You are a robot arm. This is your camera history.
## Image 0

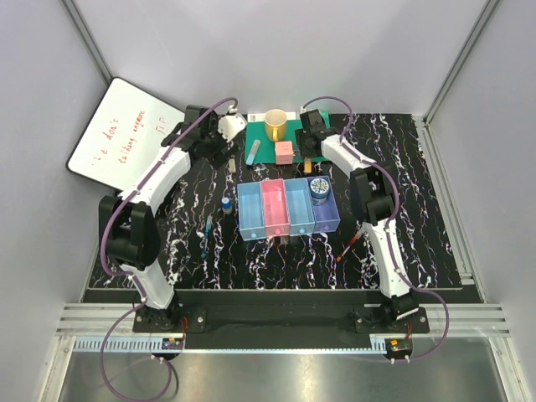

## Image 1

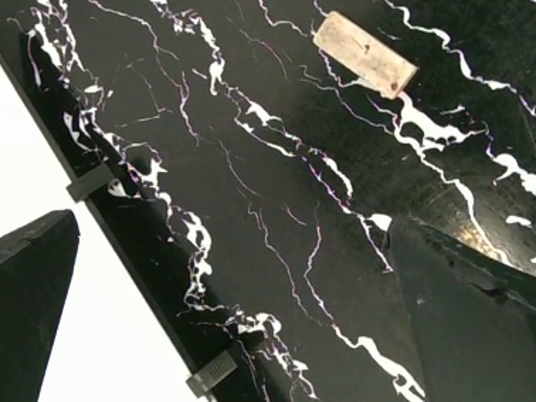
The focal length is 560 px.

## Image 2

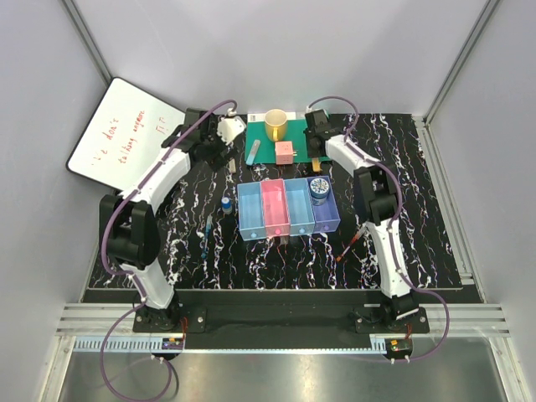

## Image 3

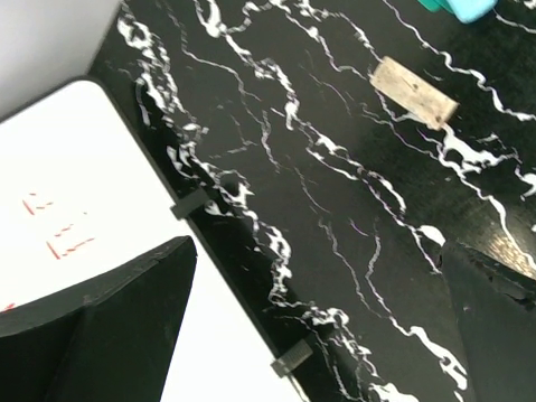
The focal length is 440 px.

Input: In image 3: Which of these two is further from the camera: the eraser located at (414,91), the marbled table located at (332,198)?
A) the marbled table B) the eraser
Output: A
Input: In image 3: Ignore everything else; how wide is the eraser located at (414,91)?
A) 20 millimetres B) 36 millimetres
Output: A
